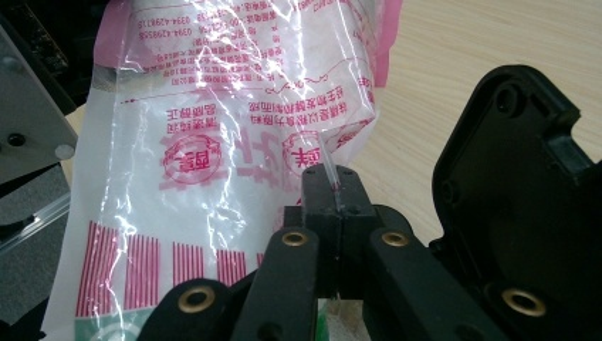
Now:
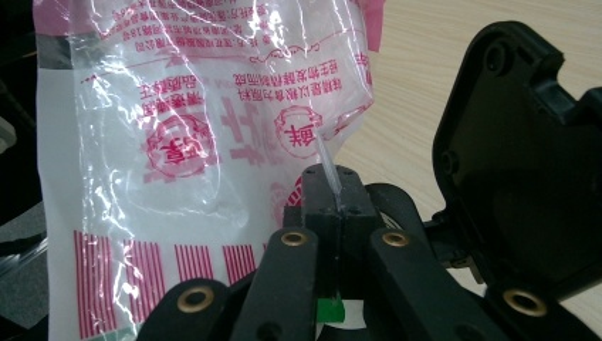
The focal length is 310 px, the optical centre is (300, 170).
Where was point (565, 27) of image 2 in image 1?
[563, 43]
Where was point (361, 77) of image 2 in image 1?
[362, 96]
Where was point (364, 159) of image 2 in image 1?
[359, 168]
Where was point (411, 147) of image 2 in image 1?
[406, 157]
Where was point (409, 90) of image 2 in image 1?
[407, 98]
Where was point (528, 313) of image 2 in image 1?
on the gripper
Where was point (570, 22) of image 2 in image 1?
[567, 38]
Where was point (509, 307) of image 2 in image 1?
on the gripper
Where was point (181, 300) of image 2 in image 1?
on the gripper
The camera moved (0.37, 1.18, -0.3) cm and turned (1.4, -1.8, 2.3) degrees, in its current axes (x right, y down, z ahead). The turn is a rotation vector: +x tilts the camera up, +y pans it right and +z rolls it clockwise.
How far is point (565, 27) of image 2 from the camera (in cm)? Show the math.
Same point in image 1: (563, 43)
Lens distortion: small
Without the rotation = (563, 43) rotated by (-1.4, 1.8, -2.3) degrees = (572, 38)
Disparity in y = 38 - 27 = 11 px
Pixels from centre = 38 - 170 = -132 px
Depth = (focal length * move down - pixels from centre * move ahead) / disparity = (310 * 1.18 - (-132) * (-0.3)) / 11 = (365.8 - 39.6) / 11 = 326.2 / 11 = 29.7 cm
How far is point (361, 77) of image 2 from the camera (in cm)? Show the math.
Same point in image 1: (362, 96)
Lens distortion: small
Without the rotation = (362, 96) rotated by (-1.4, 1.8, -2.3) degrees = (369, 101)
Disparity in y = 101 - 77 = 24 px
Pixels from centre = 101 - 170 = -69 px
Depth = (focal length * move down - pixels from centre * move ahead) / disparity = (310 * 1.18 - (-69) * (-0.3)) / 24 = (365.8 - 20.7) / 24 = 345.1 / 24 = 14.4 cm
